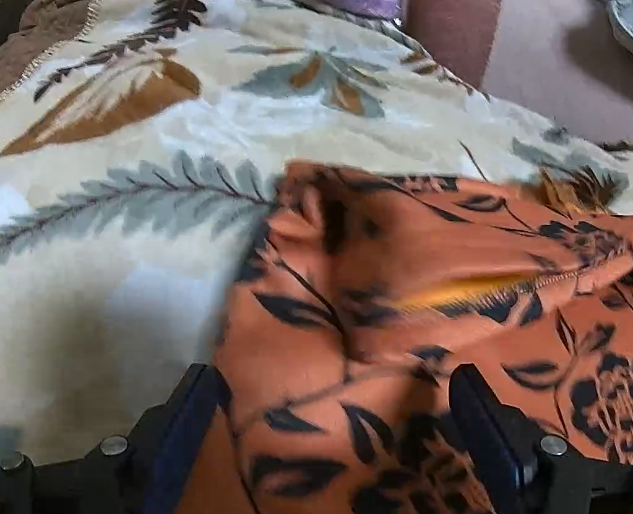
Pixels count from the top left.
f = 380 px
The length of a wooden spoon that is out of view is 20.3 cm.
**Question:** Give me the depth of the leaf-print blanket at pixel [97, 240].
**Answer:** About 6.6 inches

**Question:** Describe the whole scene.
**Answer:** A piece of orange fabric with a dark leaf and flower print lies partly folded on a cream cloth patterned with grey and brown leaves. Two dark gripper jaws reach in from the bottom edge of the view. A plain pinkish-brown surface and parts of a few other items show along the top.

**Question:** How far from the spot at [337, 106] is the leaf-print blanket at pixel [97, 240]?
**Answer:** About 8.2 inches

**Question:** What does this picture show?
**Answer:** It shows a gripper's dark jaws over folded orange floral fabric resting on a cream leaf-patterned cloth.

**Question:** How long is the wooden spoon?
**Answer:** The wooden spoon is 20.3 cm long.

